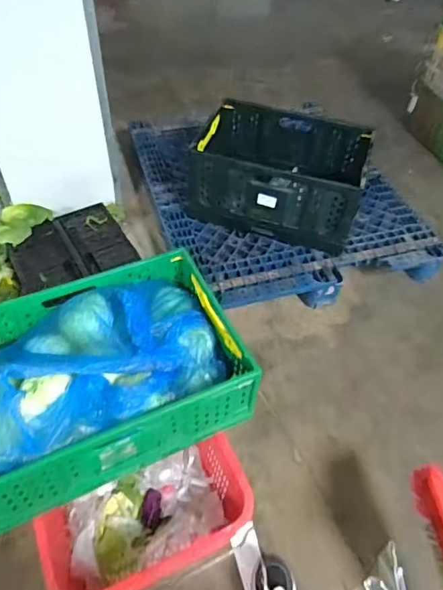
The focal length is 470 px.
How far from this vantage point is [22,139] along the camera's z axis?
5.144 feet

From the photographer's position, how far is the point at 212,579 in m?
1.14

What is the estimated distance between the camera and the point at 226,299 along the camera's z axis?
1.52 meters

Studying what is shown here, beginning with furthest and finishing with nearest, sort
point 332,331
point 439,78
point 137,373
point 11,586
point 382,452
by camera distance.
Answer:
point 439,78 → point 332,331 → point 382,452 → point 11,586 → point 137,373

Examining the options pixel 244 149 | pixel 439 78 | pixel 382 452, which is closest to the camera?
pixel 382 452

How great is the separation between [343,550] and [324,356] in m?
0.56

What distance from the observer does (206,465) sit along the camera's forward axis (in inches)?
47.64

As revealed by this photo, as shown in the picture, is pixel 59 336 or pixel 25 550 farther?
pixel 25 550

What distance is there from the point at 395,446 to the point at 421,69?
187.6 cm

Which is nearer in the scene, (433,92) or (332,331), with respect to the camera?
(332,331)

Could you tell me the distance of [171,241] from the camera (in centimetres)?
168.7

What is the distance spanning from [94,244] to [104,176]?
0.26m

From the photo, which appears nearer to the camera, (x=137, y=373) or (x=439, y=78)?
(x=137, y=373)

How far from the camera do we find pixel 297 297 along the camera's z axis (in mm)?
1697

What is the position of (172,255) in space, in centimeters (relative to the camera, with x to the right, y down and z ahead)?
(-12.2, -9.9, 116.9)

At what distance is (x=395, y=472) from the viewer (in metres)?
1.35

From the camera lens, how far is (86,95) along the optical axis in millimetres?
1571

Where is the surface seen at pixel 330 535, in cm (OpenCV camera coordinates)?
(27.6, 60.9, 119.2)

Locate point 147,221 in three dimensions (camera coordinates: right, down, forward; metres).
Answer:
(-0.303, -0.303, 1.923)

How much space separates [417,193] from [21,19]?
5.766ft

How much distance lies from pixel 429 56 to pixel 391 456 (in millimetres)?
1928

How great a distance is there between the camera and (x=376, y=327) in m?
1.69

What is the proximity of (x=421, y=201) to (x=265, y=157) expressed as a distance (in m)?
0.86
